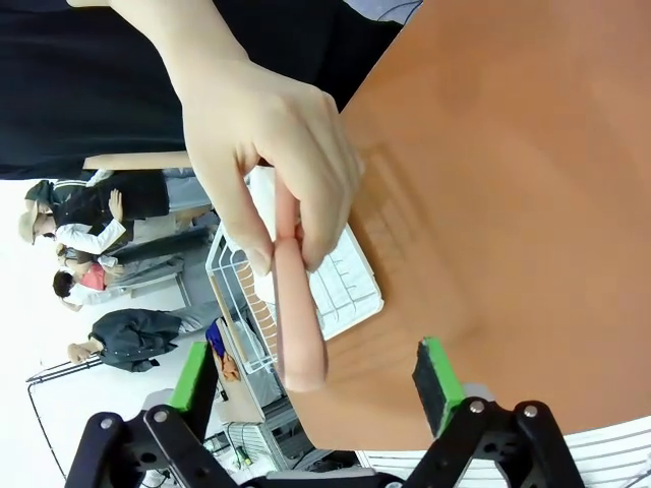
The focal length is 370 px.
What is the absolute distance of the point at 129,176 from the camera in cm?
191.6

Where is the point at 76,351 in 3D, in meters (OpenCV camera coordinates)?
(-1.959, 0.794, 2.371)

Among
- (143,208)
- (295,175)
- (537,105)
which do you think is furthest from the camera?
(143,208)

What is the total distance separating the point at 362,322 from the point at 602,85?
564mm

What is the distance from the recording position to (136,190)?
76.50 inches

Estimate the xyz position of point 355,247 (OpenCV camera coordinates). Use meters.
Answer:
(0.051, -0.005, 0.635)

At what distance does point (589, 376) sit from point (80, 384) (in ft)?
11.394

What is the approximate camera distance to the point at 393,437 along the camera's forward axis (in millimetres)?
690

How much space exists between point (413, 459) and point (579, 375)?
557mm

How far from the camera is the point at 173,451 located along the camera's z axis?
8.3 cm

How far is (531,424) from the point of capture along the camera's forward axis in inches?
3.56

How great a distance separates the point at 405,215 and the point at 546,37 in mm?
327

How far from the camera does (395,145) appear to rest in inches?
20.91

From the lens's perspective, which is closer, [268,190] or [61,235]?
[268,190]

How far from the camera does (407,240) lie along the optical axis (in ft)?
1.827

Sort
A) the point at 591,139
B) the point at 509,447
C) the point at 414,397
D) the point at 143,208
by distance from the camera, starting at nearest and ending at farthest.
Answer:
the point at 509,447
the point at 591,139
the point at 414,397
the point at 143,208

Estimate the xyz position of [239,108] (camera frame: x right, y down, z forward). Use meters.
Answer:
(-0.056, -0.092, 0.224)

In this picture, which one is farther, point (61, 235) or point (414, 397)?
point (61, 235)

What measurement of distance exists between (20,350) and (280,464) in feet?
11.355

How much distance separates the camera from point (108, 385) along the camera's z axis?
269.3 cm

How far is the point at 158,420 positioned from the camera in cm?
9.3

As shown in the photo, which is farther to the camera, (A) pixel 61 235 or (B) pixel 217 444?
(B) pixel 217 444

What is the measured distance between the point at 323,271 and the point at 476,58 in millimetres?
510
